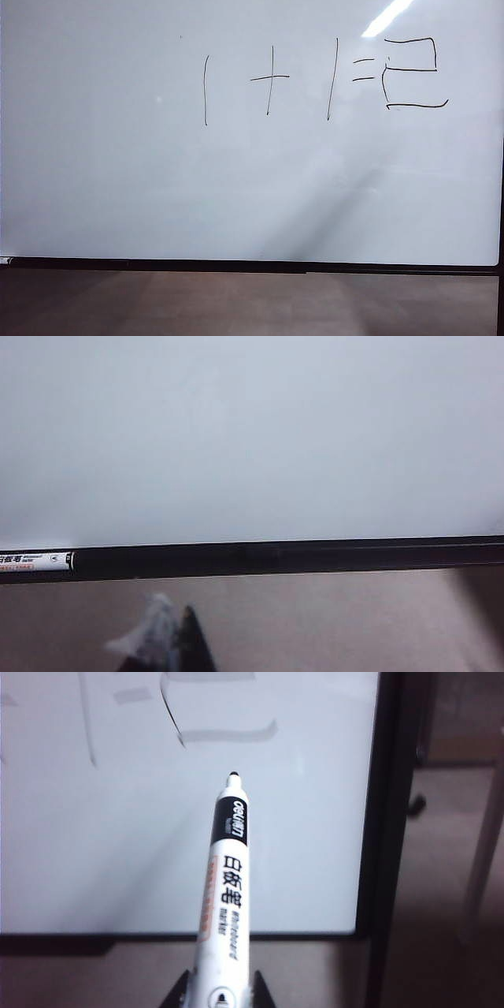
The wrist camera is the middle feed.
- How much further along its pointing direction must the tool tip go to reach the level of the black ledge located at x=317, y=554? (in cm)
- 28.2 centimetres
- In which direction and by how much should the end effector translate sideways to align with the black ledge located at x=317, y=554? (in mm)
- Right 101 millimetres
